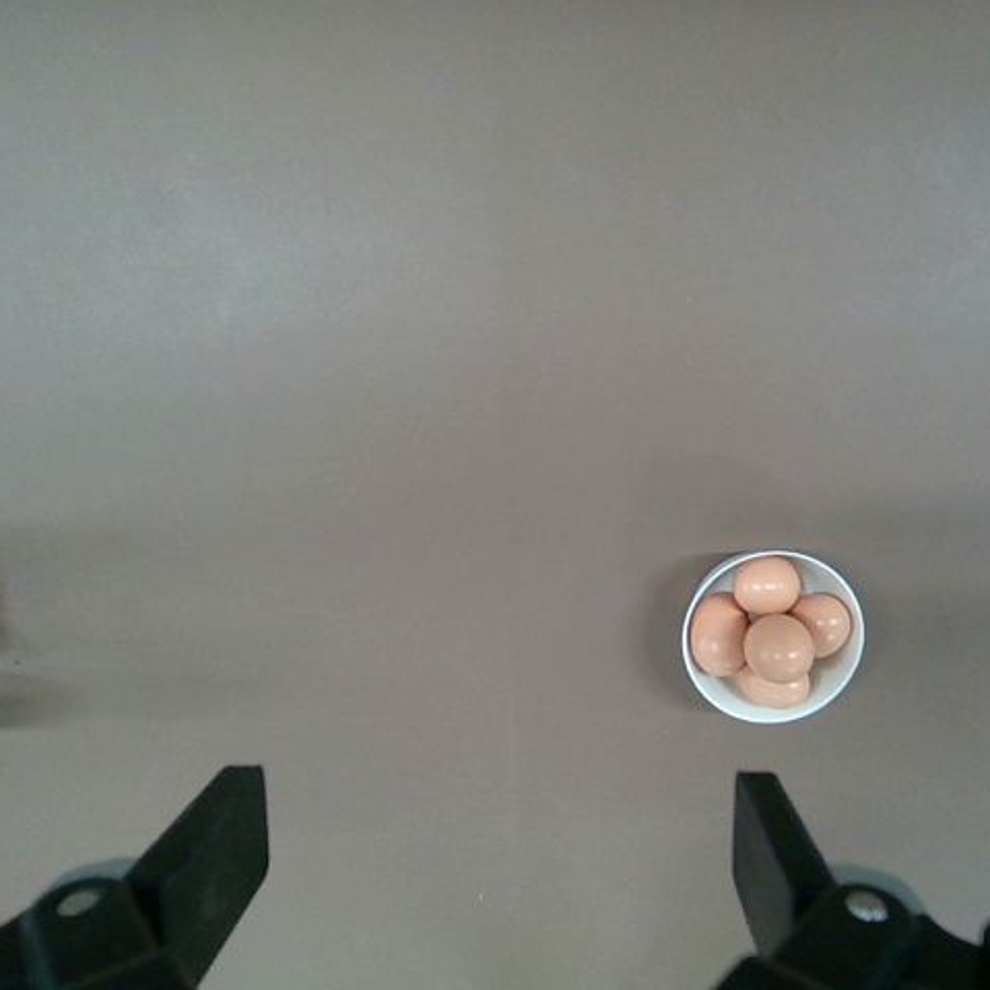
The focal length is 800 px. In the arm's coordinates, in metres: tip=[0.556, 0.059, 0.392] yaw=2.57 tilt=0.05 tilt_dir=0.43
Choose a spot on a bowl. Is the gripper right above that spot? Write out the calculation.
Bowl: pixel (832, 671)
Where the gripper would land: (554, 494)
Error right in the image ~ 0.184 m
Error up in the image ~ -0.115 m
Image right, in the arm's axes = (cos(yaw), sin(yaw)) = (cos(2.57), sin(2.57)) = (-0.841, 0.541)
Image up, in the arm's axes = (-sin(yaw), cos(yaw)) = (-0.541, -0.841)
Move = error right * image right + error up * image up = 0.184 * (-0.841, 0.541) + (-0.115) * (-0.541, -0.841) = (-0.093, 0.196) m
Goal = tip + move = (0.556, 0.059) + (-0.093, 0.196) = (0.463, 0.255) m
Distance to move = sqrt((-0.093)**2 + 0.196**2) = 0.217 m
Lined up (within 0.02 m)? 0.217 >= 0.02, so no
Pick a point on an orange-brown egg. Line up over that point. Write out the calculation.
Orange-brown egg: pixel (823, 613)
Where the gripper would land: (554, 494)
Error right in the image ~ 0.176 m
Error up in the image ~ -0.074 m
Image right, in the arm's axes = (cos(yaw), sin(yaw)) = (cos(2.57), sin(2.57)) = (-0.841, 0.541)
Image up, in the arm's axes = (-sin(yaw), cos(yaw)) = (-0.541, -0.841)
Move = error right * image right + error up * image up = 0.176 * (-0.841, 0.541) + (-0.074) * (-0.541, -0.841) = (-0.108, 0.157) m
Goal = tip + move = (0.556, 0.059) + (-0.108, 0.157) = (0.448, 0.216) m
Distance to move = sqrt((-0.108)**2 + 0.157**2) = 0.191 m
Already lined up (within 0.02 m)? 0.191 >= 0.02, so no
